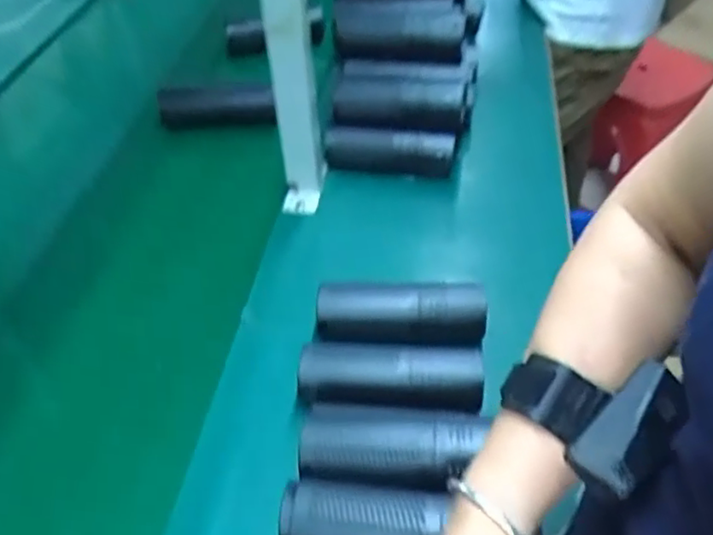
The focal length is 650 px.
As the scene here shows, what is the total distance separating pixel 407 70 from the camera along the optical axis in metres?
0.85

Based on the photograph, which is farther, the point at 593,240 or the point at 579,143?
the point at 579,143

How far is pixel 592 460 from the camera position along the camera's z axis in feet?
1.00

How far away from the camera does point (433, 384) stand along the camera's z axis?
563 mm

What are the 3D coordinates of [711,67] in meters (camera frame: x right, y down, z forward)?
(0.925, -0.519, 1.657)

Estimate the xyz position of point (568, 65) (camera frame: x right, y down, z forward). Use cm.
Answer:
(40.1, -38.2, 122.0)

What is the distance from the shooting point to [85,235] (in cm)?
180.8

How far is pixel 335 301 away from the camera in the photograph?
642 mm

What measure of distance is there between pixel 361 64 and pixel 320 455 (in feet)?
1.82

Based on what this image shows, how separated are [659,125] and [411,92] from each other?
1.10 m

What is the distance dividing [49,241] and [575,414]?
157.6cm

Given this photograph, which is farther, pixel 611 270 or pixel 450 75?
pixel 450 75

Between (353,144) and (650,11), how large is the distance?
762mm

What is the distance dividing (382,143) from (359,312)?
0.928 feet

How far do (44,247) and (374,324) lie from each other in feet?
4.06

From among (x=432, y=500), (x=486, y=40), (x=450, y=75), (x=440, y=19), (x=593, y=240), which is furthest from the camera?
(x=486, y=40)

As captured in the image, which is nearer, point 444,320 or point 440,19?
point 444,320

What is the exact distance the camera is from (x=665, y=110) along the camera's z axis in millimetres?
1632

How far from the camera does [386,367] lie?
0.57 meters

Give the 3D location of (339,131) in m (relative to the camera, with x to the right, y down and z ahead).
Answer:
(-0.021, -0.173, 0.832)

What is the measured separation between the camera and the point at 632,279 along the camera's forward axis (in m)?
0.35

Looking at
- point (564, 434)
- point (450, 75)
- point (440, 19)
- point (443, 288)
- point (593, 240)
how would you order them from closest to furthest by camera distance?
point (564, 434) < point (593, 240) < point (443, 288) < point (450, 75) < point (440, 19)

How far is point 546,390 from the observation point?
1.114 feet
